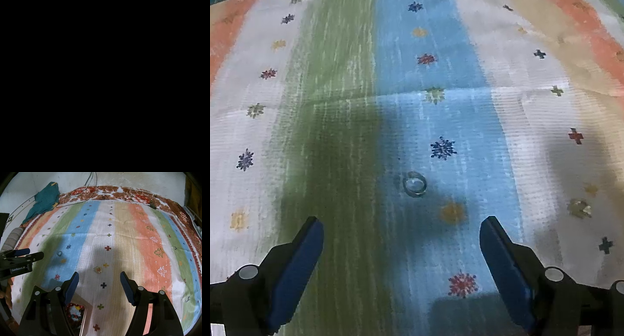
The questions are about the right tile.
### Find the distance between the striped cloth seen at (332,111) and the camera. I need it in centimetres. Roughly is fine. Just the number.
24

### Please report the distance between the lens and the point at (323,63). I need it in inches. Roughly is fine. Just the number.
11

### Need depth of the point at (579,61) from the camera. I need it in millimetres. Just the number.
291

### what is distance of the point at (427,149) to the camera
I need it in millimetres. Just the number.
232

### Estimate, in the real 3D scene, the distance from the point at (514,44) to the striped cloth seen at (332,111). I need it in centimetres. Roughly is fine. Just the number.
24

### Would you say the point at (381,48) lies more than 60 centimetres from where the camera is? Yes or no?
no

